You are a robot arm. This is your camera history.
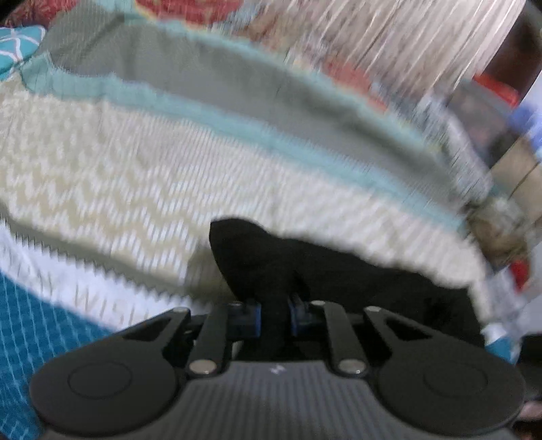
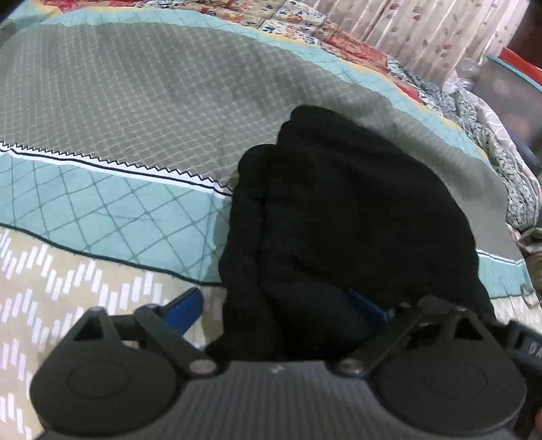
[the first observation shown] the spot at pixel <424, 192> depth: 650 mm
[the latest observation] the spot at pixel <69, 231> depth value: 128 mm
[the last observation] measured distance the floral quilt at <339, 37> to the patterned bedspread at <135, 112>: 667 mm
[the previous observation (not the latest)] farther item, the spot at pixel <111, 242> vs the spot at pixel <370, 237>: the spot at pixel <370, 237>
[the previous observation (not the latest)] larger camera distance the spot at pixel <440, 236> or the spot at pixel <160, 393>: the spot at pixel <440, 236>
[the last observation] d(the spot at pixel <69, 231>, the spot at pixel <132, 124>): 133 mm
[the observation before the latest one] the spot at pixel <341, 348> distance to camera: 66 mm
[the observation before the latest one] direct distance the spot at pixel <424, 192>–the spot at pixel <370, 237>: 416 mm
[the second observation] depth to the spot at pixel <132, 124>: 207 mm
